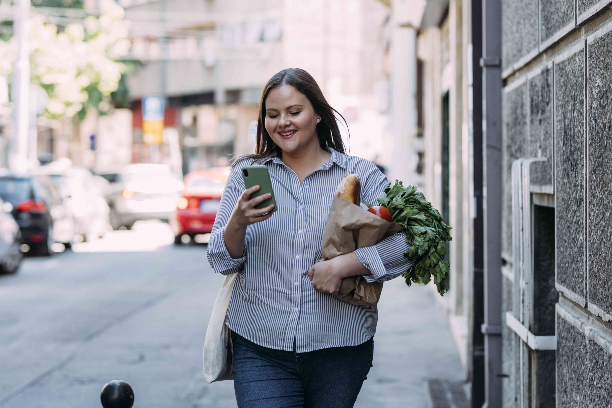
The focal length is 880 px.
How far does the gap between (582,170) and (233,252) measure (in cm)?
120

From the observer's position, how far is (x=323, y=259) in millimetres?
2755

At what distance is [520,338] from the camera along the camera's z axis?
3967 millimetres

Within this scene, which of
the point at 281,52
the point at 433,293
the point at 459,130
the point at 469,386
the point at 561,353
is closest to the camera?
the point at 561,353

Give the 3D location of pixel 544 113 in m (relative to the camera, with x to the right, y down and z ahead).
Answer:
(0.99, -0.37, 3.63)

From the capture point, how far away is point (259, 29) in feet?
139

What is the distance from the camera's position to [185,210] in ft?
58.0

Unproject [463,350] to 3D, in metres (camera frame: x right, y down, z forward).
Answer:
(1.26, 1.17, 7.04)

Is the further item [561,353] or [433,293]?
[433,293]

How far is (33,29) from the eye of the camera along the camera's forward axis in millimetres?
31627

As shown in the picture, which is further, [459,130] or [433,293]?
[433,293]

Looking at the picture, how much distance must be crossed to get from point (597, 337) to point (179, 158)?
145 ft

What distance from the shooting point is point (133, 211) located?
22.4 metres

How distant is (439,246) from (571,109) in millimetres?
797

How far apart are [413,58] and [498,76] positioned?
12.3 m

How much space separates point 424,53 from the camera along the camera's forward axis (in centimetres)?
1233

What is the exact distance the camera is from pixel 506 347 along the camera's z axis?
15.8ft

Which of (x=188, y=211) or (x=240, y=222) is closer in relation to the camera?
(x=240, y=222)

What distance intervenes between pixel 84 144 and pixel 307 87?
4817 cm

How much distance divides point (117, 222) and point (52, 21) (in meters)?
14.9

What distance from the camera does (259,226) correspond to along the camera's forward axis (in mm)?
2847

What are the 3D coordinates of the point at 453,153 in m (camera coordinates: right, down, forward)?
(1.36, -0.46, 8.16)

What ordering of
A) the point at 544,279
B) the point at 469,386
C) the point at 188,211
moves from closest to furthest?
the point at 544,279 < the point at 469,386 < the point at 188,211
